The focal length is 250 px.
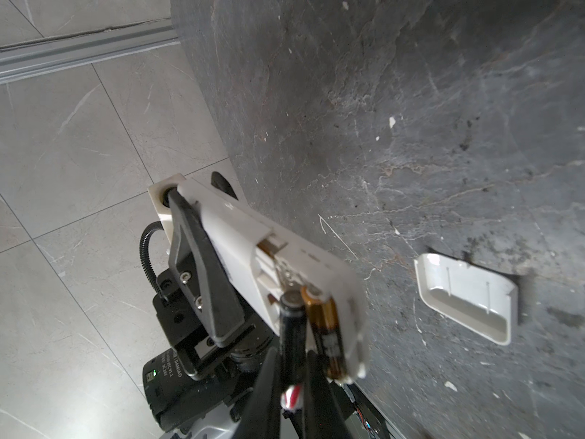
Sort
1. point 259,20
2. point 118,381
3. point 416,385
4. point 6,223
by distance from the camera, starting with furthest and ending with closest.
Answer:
1. point 118,381
2. point 6,223
3. point 416,385
4. point 259,20

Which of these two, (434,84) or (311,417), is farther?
(434,84)

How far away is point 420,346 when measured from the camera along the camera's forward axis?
9.06 inches

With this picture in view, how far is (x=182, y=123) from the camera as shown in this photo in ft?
1.988

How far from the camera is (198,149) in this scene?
627mm

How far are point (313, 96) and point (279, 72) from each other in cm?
5.4

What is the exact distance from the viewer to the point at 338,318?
6.8cm

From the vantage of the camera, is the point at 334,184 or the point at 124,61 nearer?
the point at 334,184

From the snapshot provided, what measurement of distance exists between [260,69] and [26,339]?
710 mm

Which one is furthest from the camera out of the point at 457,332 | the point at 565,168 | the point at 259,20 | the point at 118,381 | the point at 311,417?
the point at 118,381

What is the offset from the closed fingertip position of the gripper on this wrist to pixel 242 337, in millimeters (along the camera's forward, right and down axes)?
(70, -33, 23)

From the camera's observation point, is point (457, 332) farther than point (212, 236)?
Yes

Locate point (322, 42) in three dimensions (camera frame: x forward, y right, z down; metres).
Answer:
(0.173, 0.021, -0.117)

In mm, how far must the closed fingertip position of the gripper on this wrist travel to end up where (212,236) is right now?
60

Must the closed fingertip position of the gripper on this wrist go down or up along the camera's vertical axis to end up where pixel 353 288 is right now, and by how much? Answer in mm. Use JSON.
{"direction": "up", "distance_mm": 33}

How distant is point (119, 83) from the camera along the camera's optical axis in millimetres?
548

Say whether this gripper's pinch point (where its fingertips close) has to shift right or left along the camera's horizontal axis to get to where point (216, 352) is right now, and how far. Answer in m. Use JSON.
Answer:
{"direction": "left", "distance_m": 0.049}

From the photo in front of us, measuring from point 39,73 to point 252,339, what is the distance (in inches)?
25.99

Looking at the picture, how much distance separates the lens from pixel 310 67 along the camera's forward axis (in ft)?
0.644

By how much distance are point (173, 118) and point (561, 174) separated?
0.673 meters

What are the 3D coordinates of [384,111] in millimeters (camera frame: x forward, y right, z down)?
(154, 58, -63)

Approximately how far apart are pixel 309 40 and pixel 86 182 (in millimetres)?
587

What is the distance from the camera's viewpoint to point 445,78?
11.6 cm

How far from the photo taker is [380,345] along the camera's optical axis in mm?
303

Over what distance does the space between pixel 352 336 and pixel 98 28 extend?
704 millimetres

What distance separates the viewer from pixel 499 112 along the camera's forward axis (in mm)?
104

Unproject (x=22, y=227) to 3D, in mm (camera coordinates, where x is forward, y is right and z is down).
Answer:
(505, -552, 15)
